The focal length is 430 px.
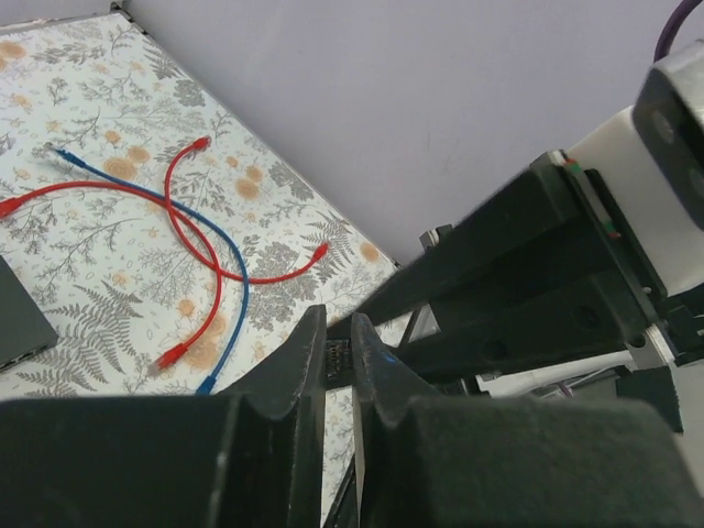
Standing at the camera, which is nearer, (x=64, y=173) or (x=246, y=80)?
(x=64, y=173)

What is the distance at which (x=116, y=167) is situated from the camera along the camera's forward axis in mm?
561

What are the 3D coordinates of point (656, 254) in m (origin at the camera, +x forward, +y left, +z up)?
(0.139, -0.102, 0.004)

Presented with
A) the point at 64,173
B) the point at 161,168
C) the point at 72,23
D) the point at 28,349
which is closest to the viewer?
the point at 28,349

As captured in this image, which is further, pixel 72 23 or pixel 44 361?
pixel 72 23

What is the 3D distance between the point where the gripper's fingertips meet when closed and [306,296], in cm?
49.2

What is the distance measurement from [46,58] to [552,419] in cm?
75.5

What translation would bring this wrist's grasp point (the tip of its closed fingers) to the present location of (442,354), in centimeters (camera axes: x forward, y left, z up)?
(1.0, -3.8, -1.4)

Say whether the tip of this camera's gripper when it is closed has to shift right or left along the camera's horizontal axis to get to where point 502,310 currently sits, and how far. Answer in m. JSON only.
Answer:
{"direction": "right", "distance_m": 0.060}

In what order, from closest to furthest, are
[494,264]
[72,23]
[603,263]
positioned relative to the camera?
1. [603,263]
2. [494,264]
3. [72,23]

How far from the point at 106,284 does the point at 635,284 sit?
49.7 centimetres

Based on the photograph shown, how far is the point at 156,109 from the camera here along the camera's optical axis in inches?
25.65

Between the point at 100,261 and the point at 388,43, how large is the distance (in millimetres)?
486

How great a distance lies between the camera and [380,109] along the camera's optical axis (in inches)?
26.84

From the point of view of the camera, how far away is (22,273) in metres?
0.44

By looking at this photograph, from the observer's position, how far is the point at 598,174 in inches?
5.73

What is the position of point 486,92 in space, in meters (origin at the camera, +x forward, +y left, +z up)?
(0.607, -0.203, 0.248)

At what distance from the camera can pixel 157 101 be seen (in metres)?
0.66

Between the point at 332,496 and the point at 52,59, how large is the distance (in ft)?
2.25

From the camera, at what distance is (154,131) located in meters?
0.63

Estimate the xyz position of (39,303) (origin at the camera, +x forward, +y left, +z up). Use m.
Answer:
(0.432, 0.308, -0.035)

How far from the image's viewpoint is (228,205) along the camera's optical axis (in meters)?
0.64

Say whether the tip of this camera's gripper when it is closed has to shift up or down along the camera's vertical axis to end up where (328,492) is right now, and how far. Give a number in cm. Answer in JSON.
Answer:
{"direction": "down", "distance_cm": 24.7}

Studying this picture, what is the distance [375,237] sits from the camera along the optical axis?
0.82m

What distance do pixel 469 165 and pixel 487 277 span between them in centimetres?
55.8

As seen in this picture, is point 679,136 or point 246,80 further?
point 246,80

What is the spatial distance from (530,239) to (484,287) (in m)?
0.03
